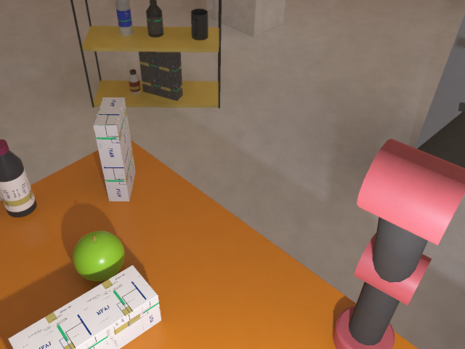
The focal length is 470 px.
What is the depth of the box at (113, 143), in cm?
89.5
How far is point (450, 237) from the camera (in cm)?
168.6
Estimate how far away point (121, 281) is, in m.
0.692
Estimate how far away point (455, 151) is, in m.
0.419
